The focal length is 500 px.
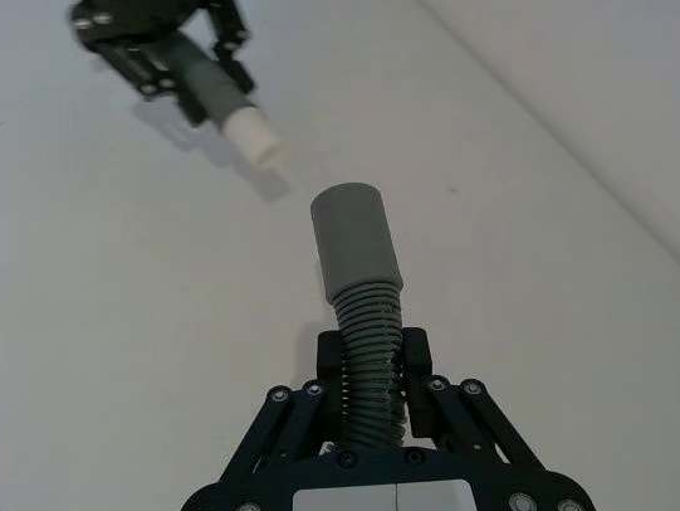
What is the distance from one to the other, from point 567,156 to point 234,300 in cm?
33.7

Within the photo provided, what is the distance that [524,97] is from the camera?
50.0 centimetres

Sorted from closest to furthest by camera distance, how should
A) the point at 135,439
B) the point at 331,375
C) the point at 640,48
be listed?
the point at 331,375, the point at 135,439, the point at 640,48

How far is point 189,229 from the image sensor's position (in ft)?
0.956

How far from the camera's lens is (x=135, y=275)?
0.853 feet

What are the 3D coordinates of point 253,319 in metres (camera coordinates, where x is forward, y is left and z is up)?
(0.268, 0.047, -0.034)

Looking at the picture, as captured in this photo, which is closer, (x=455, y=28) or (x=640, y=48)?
(x=640, y=48)

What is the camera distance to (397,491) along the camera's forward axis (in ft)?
0.335

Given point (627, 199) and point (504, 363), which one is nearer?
point (504, 363)

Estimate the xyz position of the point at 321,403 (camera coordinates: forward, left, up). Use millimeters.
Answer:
(145, 5, -43)

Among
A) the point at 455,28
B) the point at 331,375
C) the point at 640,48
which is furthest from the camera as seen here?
the point at 455,28

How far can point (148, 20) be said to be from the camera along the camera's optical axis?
260mm

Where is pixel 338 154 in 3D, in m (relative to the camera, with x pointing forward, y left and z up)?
(0.376, 0.001, 0.077)

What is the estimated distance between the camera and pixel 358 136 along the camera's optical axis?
0.394 metres

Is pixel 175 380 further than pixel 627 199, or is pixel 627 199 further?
pixel 627 199

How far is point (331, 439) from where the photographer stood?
14.7cm

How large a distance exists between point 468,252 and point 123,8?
25.7cm

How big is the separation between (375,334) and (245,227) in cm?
17.1

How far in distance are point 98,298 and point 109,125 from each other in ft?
0.428

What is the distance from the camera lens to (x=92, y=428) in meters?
0.210

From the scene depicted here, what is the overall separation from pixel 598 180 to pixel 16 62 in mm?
479

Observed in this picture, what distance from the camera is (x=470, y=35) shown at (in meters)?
0.532

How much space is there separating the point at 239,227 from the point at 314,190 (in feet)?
0.218
